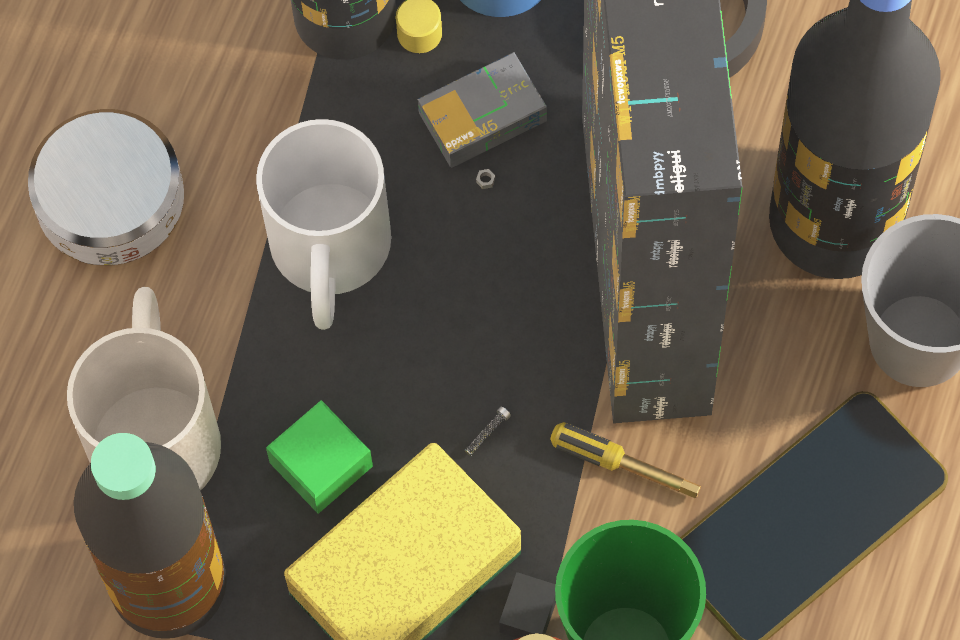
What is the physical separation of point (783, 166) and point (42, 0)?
18.02 inches

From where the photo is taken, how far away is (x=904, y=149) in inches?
64.90

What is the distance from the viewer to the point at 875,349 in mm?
1753

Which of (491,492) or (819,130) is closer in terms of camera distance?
(819,130)

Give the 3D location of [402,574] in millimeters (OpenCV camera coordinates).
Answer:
(-41, 135, 1699)

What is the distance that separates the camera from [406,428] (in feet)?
5.80

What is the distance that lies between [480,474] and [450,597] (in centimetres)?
8.9

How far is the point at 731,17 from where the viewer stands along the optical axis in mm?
1858

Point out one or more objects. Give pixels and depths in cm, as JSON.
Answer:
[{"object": "phone", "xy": [812, 516], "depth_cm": 173.7}, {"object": "block", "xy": [319, 456], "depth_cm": 173.3}]

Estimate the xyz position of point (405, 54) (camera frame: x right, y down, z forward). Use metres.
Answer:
(-0.043, -0.154, 1.853)

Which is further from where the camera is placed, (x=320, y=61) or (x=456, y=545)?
(x=320, y=61)

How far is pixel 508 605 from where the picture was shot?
5.612 ft

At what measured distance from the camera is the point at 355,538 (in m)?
1.71

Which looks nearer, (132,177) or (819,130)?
(819,130)

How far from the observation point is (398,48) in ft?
6.08

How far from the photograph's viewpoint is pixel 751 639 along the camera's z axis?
5.618ft

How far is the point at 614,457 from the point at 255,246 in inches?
9.50

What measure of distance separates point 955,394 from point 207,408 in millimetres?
414
